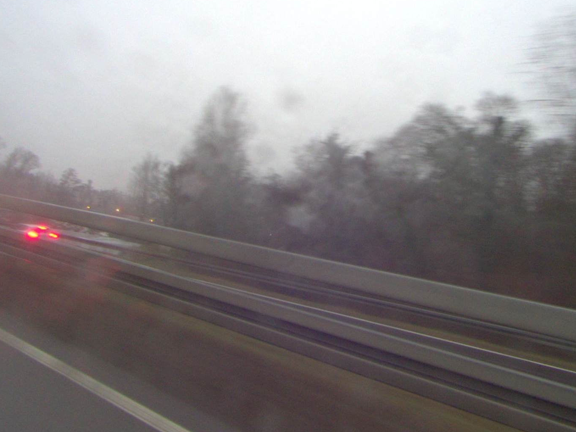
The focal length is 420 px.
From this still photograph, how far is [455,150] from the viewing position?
2092 inches

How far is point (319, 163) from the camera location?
199ft

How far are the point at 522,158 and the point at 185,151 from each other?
121ft

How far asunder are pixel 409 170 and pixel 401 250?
19475mm

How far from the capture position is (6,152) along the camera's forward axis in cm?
1751

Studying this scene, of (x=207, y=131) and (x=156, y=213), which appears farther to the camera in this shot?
(x=207, y=131)

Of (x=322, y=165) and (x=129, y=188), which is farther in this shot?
(x=322, y=165)

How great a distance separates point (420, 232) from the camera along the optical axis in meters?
25.0

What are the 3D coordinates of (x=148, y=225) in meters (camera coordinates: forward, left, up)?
(29.14, 9.48, -0.63)

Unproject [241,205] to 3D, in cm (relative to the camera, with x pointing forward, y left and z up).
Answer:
(4885, 530, 115)

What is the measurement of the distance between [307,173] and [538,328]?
25.6 meters

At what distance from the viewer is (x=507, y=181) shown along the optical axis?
27655mm

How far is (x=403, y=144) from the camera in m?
54.6

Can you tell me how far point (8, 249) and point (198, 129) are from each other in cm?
5053

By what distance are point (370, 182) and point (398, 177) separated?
3338 mm

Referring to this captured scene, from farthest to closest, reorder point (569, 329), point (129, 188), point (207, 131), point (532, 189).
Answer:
1. point (207, 131)
2. point (129, 188)
3. point (532, 189)
4. point (569, 329)

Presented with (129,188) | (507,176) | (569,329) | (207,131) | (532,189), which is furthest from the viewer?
(207,131)

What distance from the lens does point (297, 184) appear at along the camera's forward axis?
39119mm

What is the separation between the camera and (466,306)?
19452 mm

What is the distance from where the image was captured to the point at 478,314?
18.7m

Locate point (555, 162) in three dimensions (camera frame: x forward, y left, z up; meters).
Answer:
(24.83, -16.43, 3.17)

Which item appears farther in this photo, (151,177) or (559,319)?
(151,177)

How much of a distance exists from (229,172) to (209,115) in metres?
6.91
